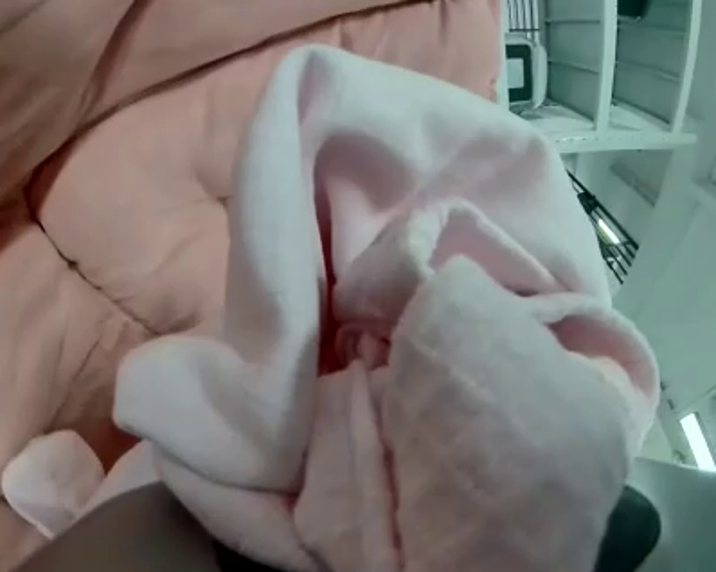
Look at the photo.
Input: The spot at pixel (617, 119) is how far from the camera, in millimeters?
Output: 773 mm.
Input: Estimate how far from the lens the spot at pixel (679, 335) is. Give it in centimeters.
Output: 134.7 cm.
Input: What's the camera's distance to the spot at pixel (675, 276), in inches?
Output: 53.7 in.
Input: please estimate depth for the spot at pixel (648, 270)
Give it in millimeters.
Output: 1647 mm.
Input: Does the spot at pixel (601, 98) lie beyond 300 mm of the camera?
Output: Yes.
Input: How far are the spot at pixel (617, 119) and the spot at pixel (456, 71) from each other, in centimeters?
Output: 132.3 cm.
